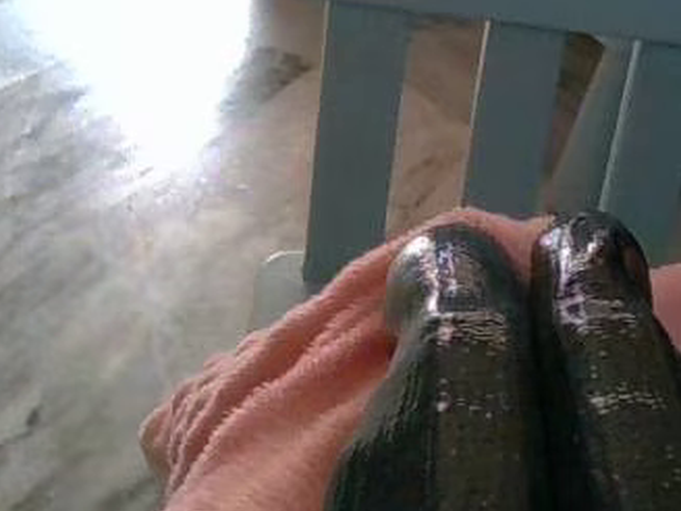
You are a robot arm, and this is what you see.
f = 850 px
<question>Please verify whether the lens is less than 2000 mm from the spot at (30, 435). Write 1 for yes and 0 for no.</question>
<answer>1</answer>
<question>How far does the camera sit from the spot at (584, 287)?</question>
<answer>approx. 7.8 cm</answer>
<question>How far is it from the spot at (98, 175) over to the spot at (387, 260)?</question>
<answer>approx. 104.4 cm</answer>
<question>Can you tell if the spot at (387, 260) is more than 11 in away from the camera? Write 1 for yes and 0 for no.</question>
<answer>0</answer>
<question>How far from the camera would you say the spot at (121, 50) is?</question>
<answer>approx. 139.2 cm</answer>
